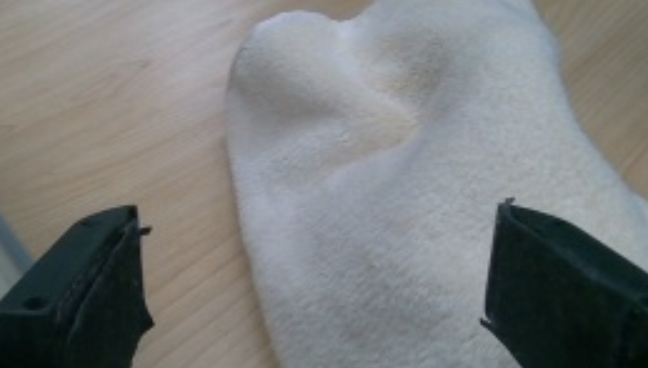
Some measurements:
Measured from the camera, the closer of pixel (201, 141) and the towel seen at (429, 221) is the towel seen at (429, 221).
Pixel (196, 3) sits 41cm from the camera.
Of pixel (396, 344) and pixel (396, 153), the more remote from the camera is pixel (396, 153).
